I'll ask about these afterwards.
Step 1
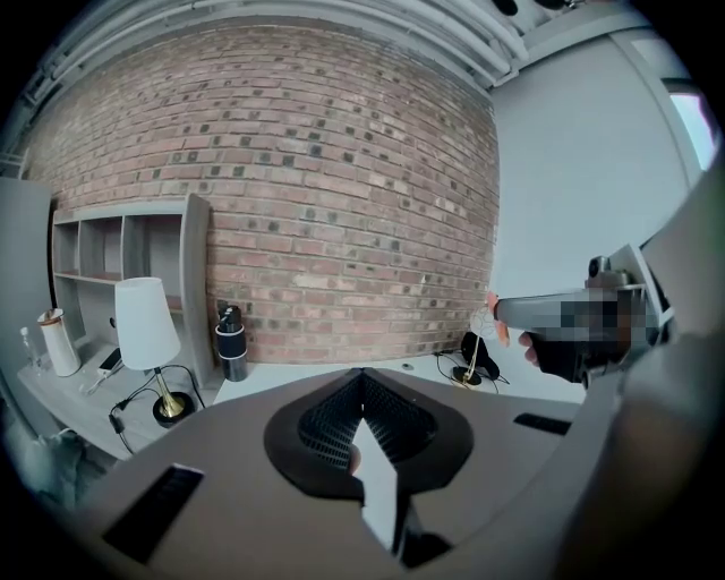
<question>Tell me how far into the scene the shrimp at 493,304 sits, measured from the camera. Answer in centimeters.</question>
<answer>about 13.8 cm</answer>
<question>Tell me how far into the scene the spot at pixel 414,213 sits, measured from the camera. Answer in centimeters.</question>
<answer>about 65.4 cm</answer>
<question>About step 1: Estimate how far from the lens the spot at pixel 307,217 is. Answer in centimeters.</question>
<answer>about 53.4 cm</answer>
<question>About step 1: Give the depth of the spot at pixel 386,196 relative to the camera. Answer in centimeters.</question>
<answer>about 60.2 cm</answer>
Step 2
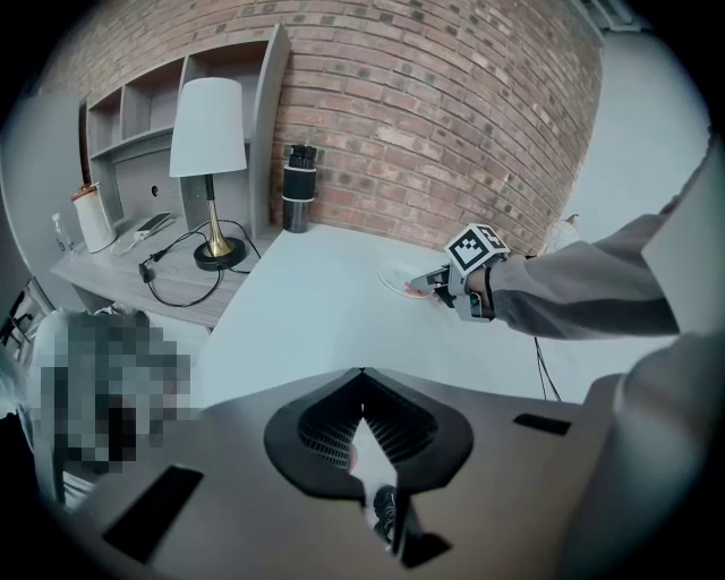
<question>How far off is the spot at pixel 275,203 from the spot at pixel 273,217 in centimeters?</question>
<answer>about 5.5 cm</answer>
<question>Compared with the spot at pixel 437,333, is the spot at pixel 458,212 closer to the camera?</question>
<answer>no</answer>
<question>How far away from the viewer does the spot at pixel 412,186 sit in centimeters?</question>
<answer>about 52.5 cm</answer>
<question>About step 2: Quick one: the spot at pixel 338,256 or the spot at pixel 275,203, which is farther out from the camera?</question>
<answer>the spot at pixel 275,203</answer>
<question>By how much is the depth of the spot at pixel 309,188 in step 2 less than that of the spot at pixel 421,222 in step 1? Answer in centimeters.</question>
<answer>25.1 cm</answer>
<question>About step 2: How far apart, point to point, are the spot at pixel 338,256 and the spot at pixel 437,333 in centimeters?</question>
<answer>about 30.8 cm</answer>
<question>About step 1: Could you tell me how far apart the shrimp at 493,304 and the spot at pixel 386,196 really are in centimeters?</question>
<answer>about 58.9 cm</answer>
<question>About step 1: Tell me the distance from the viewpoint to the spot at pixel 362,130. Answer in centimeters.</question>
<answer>about 51.5 cm</answer>
